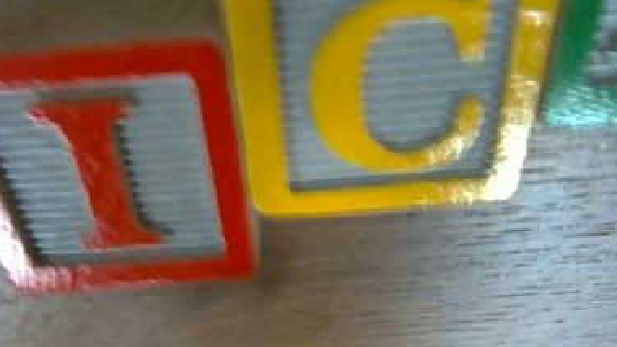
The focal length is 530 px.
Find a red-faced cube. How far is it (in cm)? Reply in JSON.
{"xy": [72, 95], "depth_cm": 5.0}
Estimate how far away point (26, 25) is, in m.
0.052
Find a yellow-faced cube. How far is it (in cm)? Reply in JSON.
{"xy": [391, 10], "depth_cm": 4.8}
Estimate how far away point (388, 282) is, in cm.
10.8
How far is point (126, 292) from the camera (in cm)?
10.6
